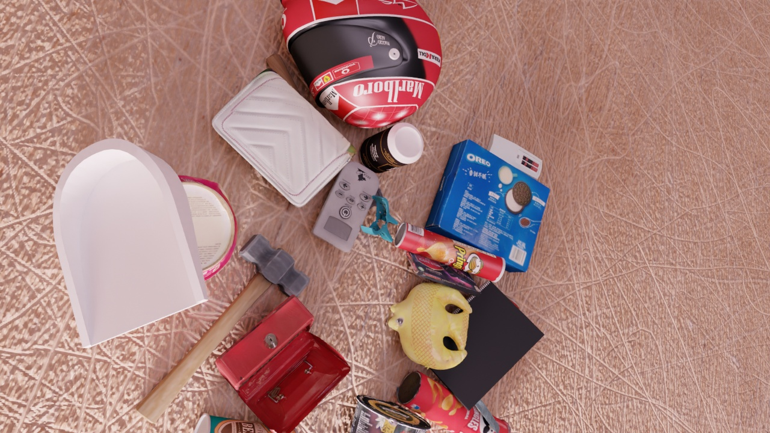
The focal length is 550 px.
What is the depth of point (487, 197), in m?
1.10
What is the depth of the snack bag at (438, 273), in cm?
106.2
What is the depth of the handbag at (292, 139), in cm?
89.9
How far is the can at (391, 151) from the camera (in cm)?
99.1
